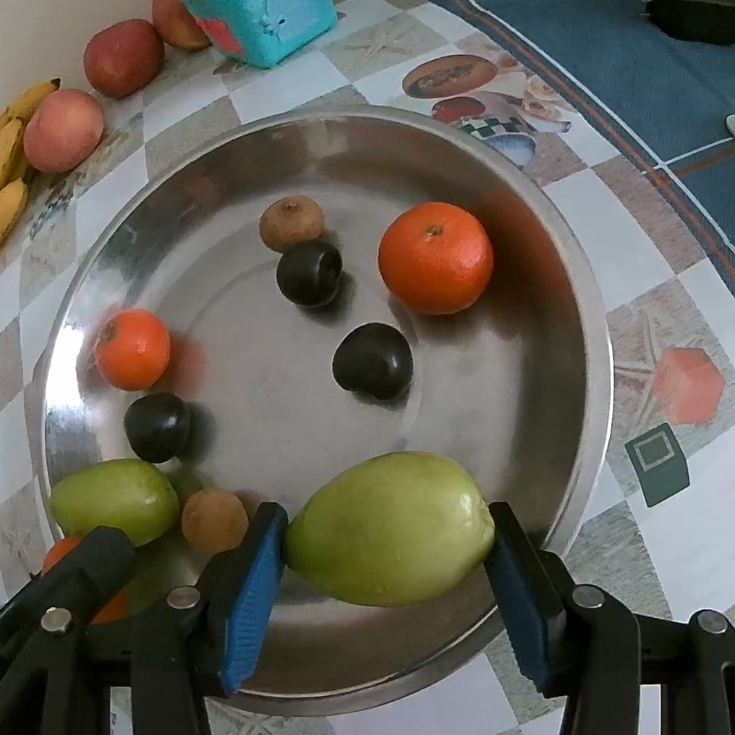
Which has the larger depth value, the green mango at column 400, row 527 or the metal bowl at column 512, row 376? The metal bowl.
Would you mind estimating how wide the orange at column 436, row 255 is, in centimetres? 3.9 cm.
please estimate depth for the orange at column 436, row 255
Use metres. 0.136 m.
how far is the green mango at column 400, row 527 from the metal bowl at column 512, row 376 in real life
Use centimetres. 7.5 cm.
